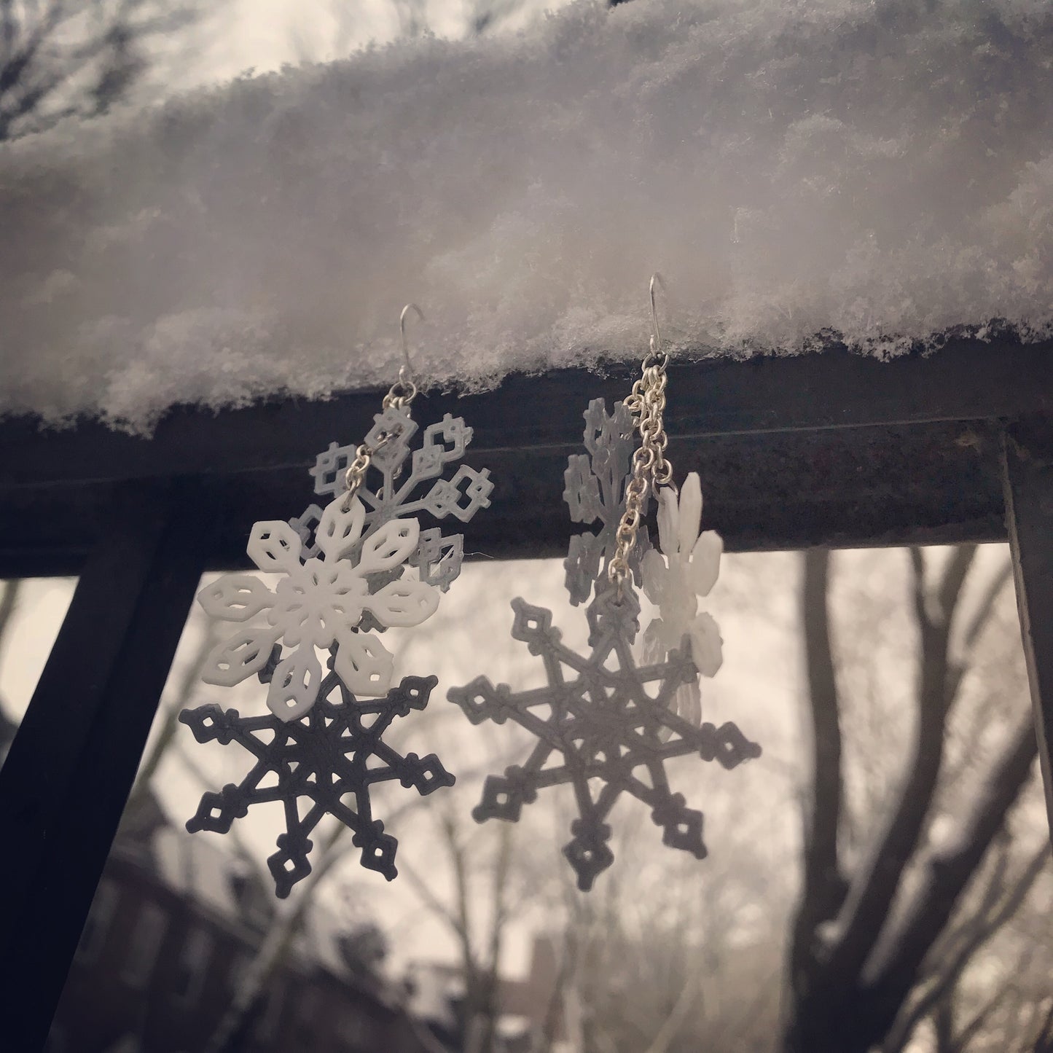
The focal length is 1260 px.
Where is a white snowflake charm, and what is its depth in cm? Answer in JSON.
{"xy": [683, 588], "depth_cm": 19.4}
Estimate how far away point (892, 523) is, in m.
0.240
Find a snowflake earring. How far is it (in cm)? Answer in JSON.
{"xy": [608, 679], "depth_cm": 19.2}
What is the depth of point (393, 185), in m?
0.265
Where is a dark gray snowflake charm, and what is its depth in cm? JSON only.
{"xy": [599, 731], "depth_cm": 19.0}
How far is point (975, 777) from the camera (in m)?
0.226
